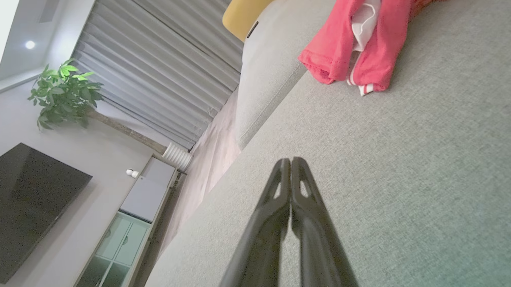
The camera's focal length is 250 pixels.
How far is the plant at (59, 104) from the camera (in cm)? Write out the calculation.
True size ≈ 79.8 cm
Edges: (44, 129), (81, 72)
Apparent size = √((81 − 44)² + (129 − 72)²) = 68 px
Distance = focal length × true size ÷ apparent size = 250 × 79.8 ÷ 68 = 293.4 cm
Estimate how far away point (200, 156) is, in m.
3.200
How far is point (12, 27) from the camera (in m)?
2.542
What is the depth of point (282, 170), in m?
0.095
